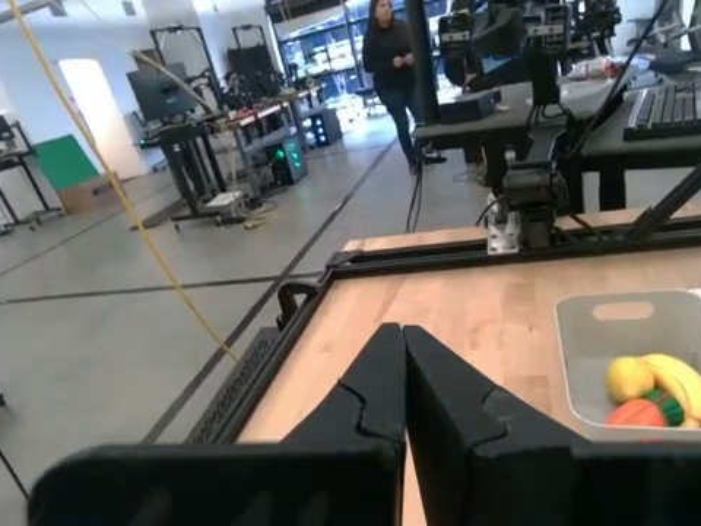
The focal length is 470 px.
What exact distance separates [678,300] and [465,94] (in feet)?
3.10

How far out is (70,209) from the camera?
6732mm

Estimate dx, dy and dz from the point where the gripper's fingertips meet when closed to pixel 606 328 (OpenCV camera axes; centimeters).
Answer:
(27.2, 5.2, 40.5)

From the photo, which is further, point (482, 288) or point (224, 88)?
point (224, 88)

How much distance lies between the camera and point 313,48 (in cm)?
593.3

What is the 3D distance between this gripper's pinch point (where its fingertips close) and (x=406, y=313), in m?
0.63

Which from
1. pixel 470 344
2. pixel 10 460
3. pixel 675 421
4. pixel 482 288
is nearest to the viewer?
pixel 675 421

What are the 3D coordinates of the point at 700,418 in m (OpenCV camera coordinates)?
(0.313, 0.139, 0.409)

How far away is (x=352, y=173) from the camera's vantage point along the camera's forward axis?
5573 millimetres

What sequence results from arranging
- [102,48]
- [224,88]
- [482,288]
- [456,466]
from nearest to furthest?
[456,466] < [482,288] < [224,88] < [102,48]

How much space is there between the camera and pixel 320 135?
6575 mm

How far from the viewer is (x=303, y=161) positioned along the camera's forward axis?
6178 mm

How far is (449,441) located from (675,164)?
111.4 centimetres

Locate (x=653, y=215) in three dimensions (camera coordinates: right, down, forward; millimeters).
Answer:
(463, -73, 706)

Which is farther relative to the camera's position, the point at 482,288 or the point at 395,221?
the point at 395,221

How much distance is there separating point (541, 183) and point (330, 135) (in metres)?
6.11

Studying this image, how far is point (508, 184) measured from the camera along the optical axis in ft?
2.42

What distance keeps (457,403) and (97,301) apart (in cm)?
430.0

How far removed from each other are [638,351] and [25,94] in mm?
7600

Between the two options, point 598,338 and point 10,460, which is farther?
point 10,460

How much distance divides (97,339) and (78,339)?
18.7 centimetres

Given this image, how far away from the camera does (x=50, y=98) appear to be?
20.863ft

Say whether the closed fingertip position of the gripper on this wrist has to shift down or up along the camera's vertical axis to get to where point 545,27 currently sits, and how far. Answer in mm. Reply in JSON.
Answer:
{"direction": "up", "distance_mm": 329}

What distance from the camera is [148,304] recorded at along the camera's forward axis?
3.52 metres

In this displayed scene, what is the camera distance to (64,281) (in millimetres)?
4534

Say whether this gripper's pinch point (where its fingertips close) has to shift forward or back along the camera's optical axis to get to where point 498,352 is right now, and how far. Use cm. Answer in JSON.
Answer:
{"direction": "forward", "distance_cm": 48.2}

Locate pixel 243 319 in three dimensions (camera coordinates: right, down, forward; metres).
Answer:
(-0.658, 0.346, 2.923)
